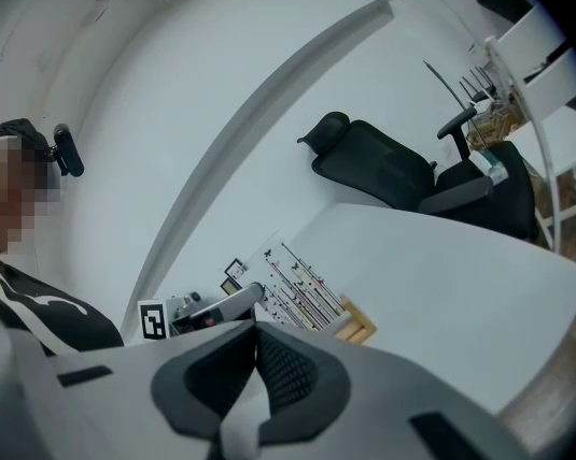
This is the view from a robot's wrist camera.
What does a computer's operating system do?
It manages the computer's hardware and lets other programs run on it.
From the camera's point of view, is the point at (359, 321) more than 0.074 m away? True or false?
true
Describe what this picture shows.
A tilted wide-angle view from a gripper shows a white-walled room with a black office chair, a large white surface, a black-and-white square marker and a person in a cap at the left edge.
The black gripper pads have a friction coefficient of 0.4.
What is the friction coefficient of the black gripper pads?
0.4
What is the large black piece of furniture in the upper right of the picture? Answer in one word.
Chair
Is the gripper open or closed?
The gripper looks closed, with its fingertips meeting.
